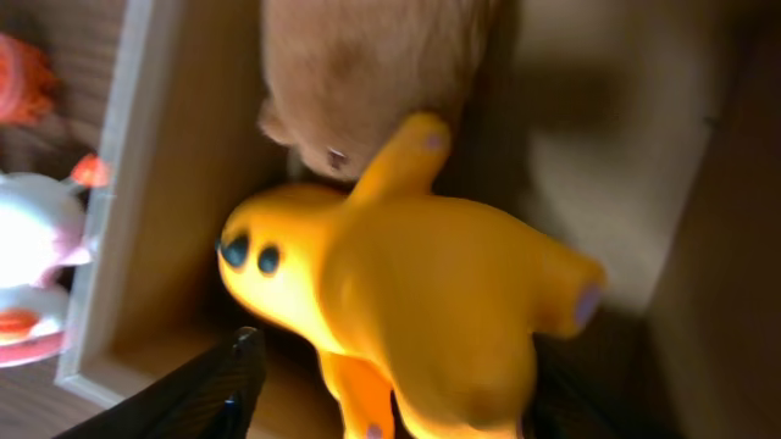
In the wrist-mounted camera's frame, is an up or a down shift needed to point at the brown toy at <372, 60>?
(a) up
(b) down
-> a
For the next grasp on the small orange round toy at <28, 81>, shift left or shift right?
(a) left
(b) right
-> a
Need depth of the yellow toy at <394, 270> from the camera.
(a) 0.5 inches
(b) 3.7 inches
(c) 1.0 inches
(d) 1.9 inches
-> b
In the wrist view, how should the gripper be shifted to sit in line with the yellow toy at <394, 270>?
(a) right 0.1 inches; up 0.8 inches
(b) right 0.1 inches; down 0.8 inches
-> a
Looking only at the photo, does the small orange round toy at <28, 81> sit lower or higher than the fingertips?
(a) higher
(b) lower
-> a
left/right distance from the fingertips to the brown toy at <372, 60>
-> Left 0.2 inches.
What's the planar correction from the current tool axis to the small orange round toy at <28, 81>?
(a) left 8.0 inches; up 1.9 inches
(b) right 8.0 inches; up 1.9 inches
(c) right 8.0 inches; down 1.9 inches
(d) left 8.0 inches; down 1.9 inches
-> a
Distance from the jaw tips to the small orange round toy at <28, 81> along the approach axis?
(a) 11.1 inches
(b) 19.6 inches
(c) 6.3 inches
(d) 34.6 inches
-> c
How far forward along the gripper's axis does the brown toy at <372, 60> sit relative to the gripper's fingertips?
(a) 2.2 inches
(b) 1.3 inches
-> a
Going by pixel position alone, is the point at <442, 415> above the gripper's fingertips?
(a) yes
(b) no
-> b
